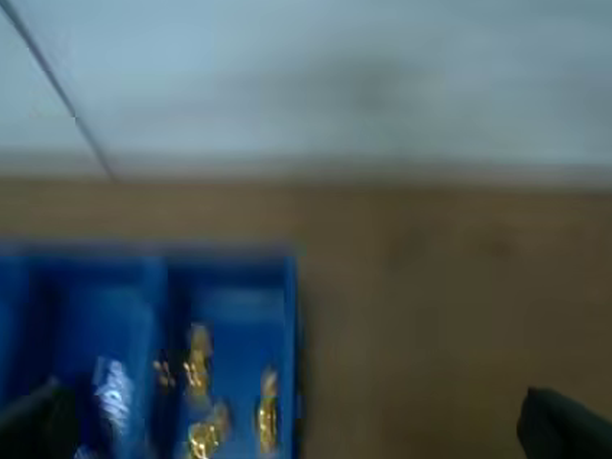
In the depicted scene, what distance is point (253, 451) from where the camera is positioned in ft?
1.120

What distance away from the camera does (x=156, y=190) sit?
43.8 cm

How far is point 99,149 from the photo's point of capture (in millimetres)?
399

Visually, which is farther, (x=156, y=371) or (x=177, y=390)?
(x=177, y=390)

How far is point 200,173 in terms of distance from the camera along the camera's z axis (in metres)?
0.434

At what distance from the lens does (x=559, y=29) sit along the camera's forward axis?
280mm

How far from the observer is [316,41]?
0.290m

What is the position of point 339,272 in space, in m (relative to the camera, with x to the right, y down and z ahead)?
(0.029, 0.038, 0.408)

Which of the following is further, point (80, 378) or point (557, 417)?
point (80, 378)

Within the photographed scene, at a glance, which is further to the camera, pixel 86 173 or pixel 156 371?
pixel 86 173

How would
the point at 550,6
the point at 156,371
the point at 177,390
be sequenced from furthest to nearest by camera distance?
the point at 177,390
the point at 156,371
the point at 550,6

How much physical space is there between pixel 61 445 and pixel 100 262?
0.828 ft

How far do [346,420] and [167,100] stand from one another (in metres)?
0.272

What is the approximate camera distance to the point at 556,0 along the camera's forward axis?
26.3 cm

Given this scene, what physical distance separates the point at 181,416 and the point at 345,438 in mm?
123

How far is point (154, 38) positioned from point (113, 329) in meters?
0.224

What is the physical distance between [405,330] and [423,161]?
144 mm

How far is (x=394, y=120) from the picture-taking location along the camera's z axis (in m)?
0.359

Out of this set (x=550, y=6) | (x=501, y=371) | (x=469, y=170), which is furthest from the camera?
(x=469, y=170)

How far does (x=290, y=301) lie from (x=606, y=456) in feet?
0.797

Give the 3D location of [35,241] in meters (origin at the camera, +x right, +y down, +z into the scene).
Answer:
(-0.237, 0.010, 0.412)

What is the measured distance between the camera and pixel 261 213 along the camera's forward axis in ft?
1.413

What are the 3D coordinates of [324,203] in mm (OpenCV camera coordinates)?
(17, -24, 437)
